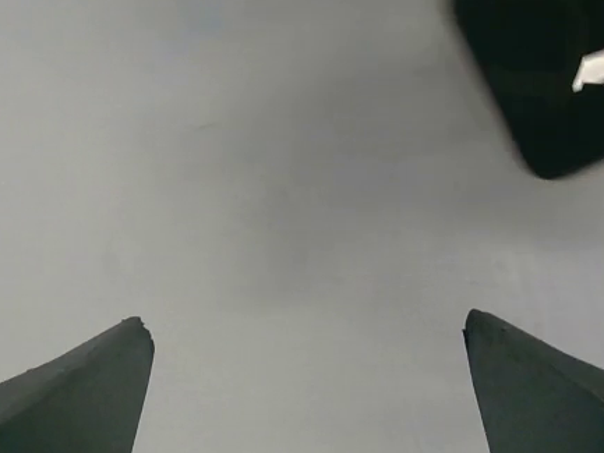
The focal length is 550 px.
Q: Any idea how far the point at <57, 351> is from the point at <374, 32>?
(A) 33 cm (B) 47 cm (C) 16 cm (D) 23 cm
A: (D)
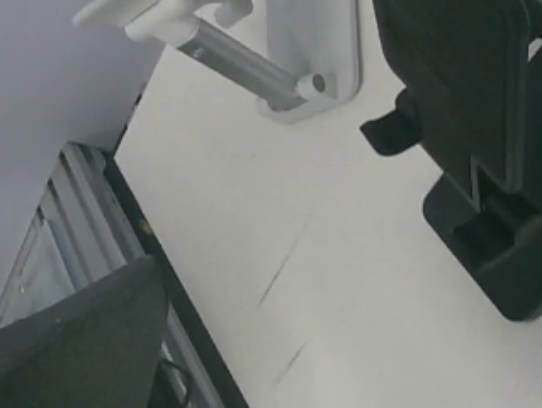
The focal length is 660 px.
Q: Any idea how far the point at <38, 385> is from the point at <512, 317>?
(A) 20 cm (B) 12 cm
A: (A)
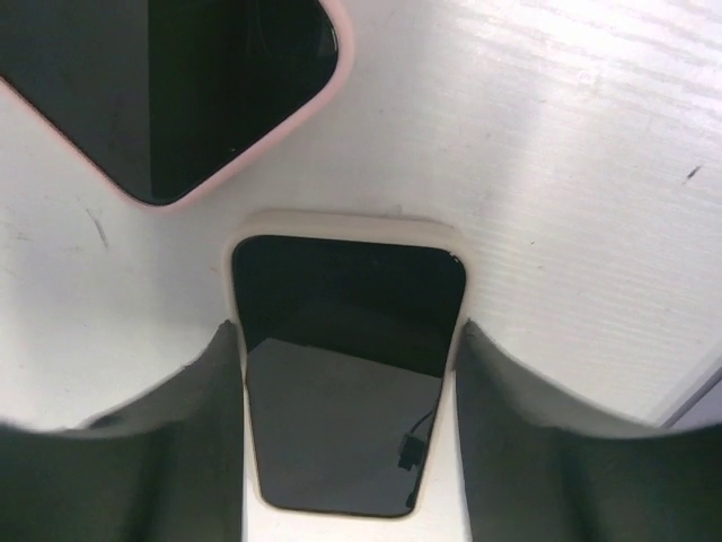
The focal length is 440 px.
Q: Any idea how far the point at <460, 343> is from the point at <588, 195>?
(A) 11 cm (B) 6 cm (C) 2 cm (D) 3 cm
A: (B)
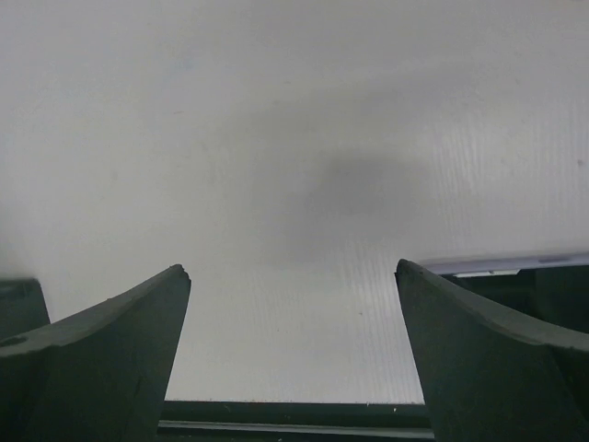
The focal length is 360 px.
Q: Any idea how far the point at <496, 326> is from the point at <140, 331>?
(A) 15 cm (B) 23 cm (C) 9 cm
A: (C)
